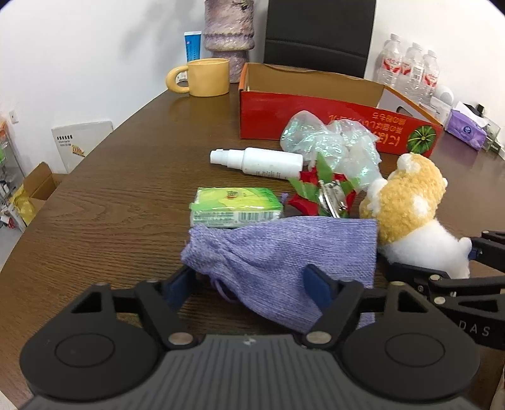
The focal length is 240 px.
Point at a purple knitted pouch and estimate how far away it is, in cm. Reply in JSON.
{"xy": [277, 252], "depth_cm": 14.3}
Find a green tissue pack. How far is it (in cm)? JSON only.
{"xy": [236, 206], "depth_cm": 16.8}
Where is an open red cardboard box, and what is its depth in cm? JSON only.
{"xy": [265, 116], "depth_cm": 28.9}
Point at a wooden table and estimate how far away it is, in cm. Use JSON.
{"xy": [126, 204], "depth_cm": 21.5}
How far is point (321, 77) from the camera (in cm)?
43.4
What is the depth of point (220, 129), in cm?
33.8
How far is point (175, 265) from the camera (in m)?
0.170
